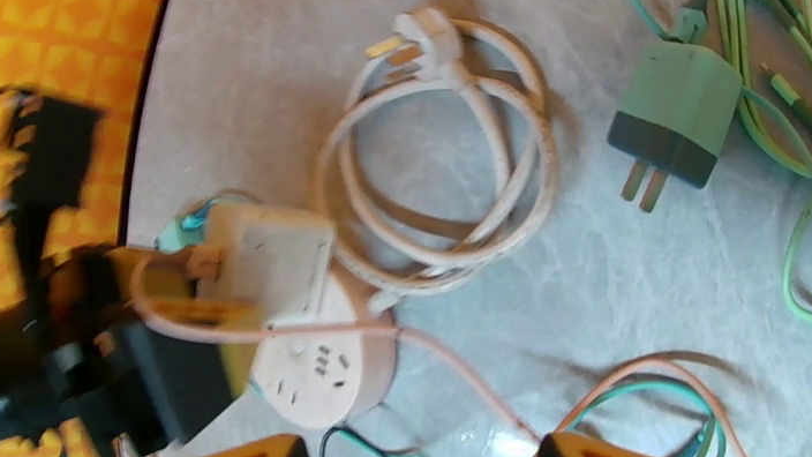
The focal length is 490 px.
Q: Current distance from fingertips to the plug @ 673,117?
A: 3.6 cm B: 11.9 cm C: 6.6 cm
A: B: 11.9 cm
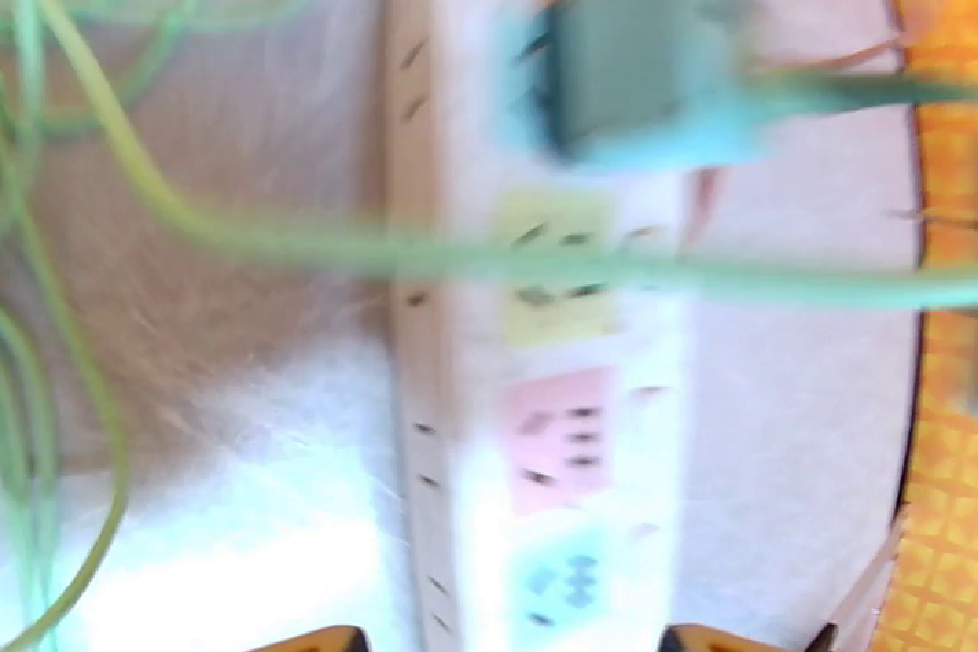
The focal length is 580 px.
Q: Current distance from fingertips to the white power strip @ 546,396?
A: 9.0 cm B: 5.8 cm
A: B: 5.8 cm
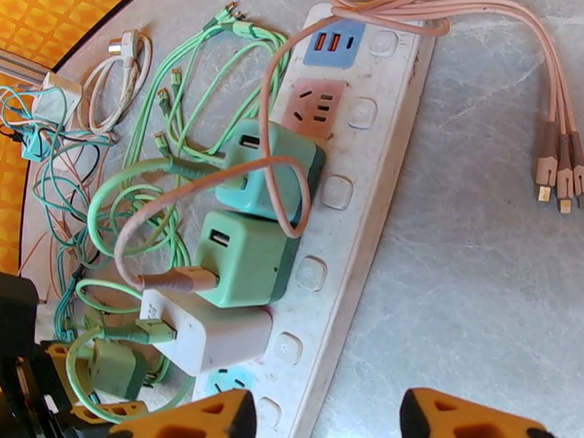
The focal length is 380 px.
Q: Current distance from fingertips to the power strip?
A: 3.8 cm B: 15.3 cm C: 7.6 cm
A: B: 15.3 cm
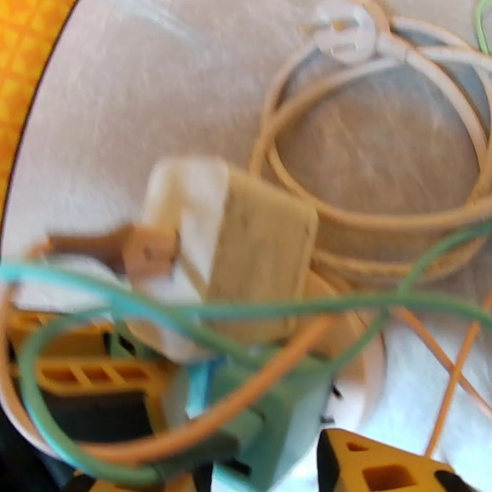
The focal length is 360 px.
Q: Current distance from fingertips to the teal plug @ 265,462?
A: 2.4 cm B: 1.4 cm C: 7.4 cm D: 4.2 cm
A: B: 1.4 cm
